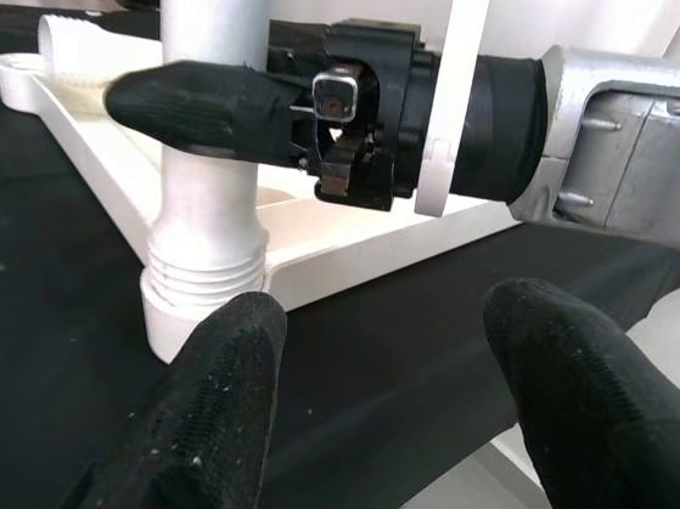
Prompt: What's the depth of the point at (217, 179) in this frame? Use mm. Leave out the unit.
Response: 178

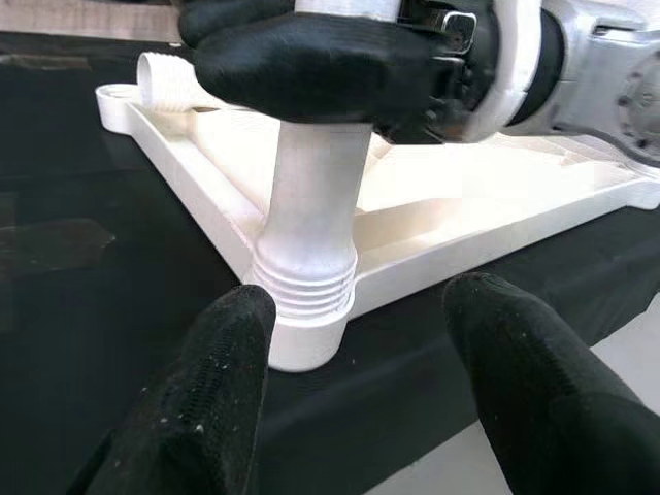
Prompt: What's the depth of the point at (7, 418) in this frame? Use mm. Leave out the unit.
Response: 169

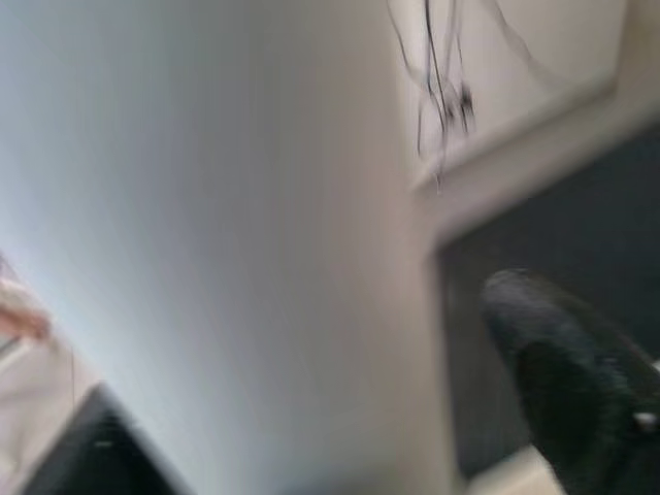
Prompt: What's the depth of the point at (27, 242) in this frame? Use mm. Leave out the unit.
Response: 80

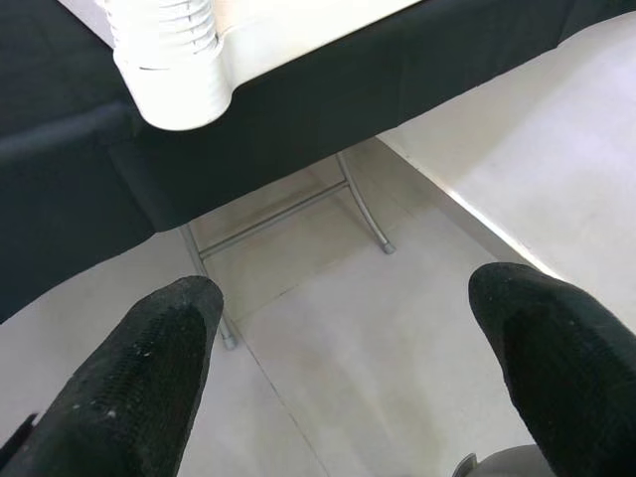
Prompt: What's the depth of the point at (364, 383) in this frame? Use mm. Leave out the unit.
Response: 865

